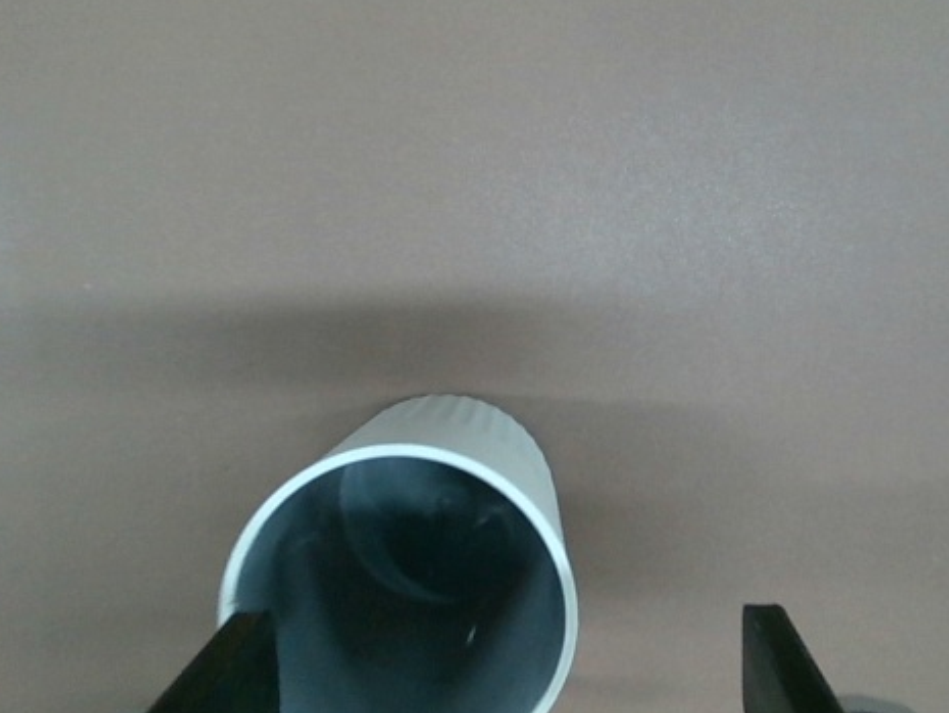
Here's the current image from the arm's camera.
> Are you pointing at the cup closely enough that the miss is under 2 cm?
(1) No
(2) Yes
1
> How far does the hand have to reach forward to get level with the cup?
(1) 9 cm
(2) 21 cm
(3) 14 cm
(4) 6 cm
1
